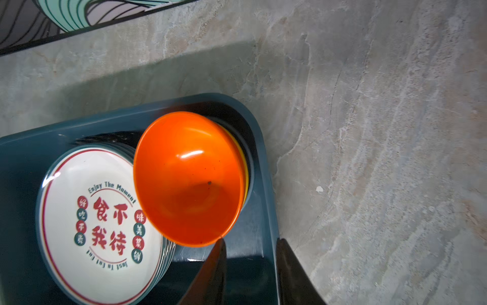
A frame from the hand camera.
Input: Find which of the orange bowl at pixel x=188, y=162 and the white plate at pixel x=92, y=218 is closer to the robot's fingertips.
Output: The orange bowl.
